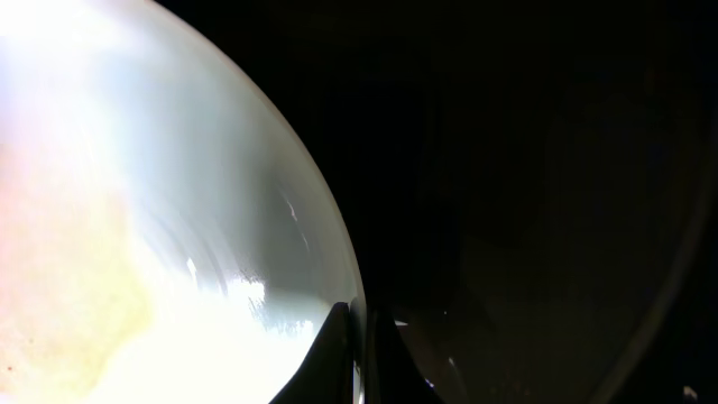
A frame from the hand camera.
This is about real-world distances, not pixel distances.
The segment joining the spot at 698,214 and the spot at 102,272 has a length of 17 cm.
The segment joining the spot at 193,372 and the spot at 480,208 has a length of 10 cm.
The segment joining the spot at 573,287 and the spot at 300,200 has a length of 8 cm.
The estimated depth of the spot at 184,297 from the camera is 10 cm.
